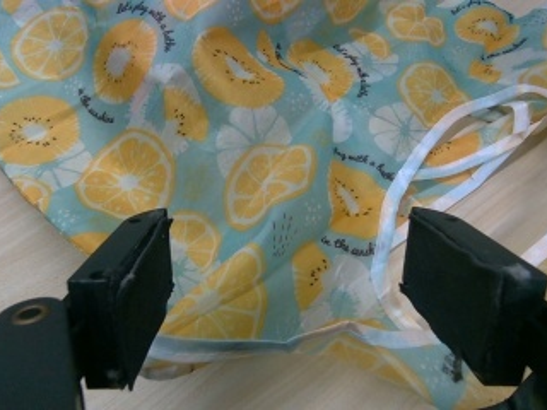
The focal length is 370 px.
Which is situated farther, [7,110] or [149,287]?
[7,110]

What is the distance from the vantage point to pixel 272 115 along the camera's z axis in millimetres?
197

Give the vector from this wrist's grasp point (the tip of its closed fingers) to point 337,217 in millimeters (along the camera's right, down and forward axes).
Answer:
(29, -1, 86)

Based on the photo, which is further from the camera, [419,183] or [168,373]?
[419,183]

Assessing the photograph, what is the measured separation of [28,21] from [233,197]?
0.18 m

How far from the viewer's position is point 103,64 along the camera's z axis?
21.2cm

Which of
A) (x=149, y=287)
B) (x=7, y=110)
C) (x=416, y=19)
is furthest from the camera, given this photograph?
(x=416, y=19)

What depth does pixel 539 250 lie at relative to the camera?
206 millimetres

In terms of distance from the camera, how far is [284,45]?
0.23 m

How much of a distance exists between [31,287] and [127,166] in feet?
0.25

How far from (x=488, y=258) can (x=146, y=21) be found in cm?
20.6

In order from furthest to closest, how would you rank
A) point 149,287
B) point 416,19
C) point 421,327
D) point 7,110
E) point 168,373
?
point 416,19 → point 7,110 → point 421,327 → point 168,373 → point 149,287

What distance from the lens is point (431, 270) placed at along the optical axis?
0.09 meters

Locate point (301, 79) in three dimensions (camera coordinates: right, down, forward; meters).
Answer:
(0.016, -0.074, 0.220)

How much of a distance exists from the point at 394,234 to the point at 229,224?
0.09m

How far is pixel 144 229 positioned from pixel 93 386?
0.109ft

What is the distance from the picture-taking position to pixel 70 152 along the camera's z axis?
20.1 centimetres

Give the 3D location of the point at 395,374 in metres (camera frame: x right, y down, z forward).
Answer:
(0.055, 0.077, 0.169)

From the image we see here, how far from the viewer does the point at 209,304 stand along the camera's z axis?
0.16 m

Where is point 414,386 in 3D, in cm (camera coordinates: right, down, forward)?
(6.3, 8.1, 16.6)

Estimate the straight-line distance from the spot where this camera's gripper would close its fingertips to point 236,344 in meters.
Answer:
0.07

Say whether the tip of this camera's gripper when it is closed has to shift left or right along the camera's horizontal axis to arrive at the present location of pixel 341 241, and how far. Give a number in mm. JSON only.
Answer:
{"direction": "right", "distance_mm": 29}

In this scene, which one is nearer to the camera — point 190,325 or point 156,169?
point 190,325

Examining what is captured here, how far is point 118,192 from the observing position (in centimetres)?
18.9

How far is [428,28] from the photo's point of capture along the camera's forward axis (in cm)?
26.5

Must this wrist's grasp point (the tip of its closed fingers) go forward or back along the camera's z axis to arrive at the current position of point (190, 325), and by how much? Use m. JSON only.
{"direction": "forward", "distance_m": 0.040}

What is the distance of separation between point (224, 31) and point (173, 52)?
0.03 meters
